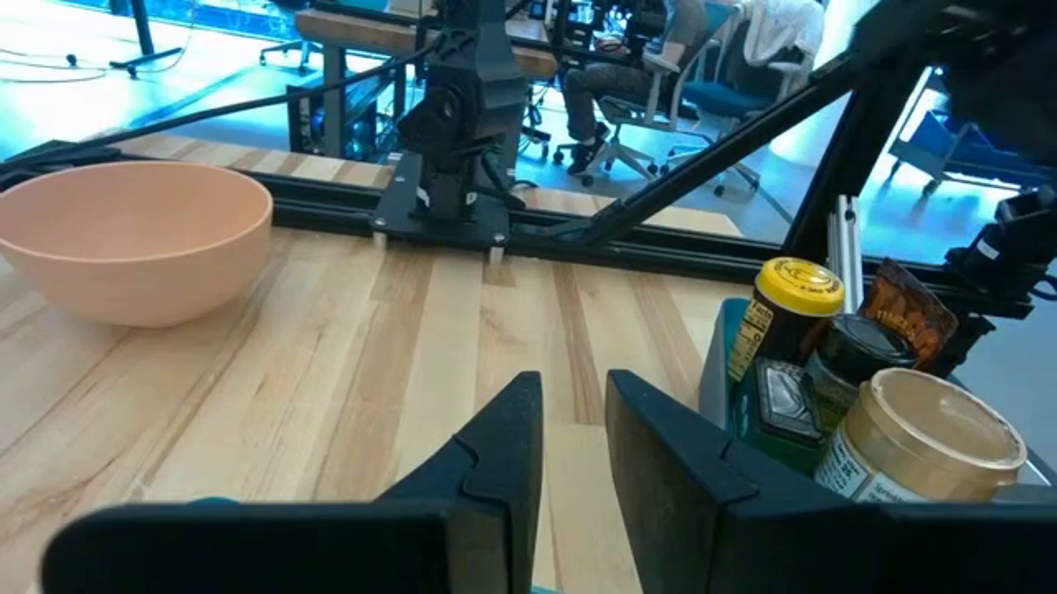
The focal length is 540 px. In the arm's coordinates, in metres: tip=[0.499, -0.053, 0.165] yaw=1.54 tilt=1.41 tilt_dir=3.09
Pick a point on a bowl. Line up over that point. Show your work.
Bowl: pixel (134, 240)
Going straight down, the gripper lands: below the image
Offset right in the image ≈ -0.285 m
Offset up in the image ≈ 0.271 m
Image right, in the arm's axes = (cos(yaw), sin(yaw)) = (cos(1.54), sin(1.54)) = (0.031, 1.000)
Image up, in the arm's axes = (-sin(yaw), cos(yaw)) = (-1.000, 0.031)
Move = offset right × image right + offset up × image up = -0.285 × (0.031, 1.000) + 0.271 × (-1.000, 0.031) = (-0.280, -0.277) m
Target = tip + move = (0.499, -0.053) + (-0.280, -0.277) = (0.219, -0.330) m
Distance to move = √((-0.280)² + (-0.277)²) = 0.394 m
Lined up before moving (within 0.02 m)? 0.394 ≥ 0.02, so no
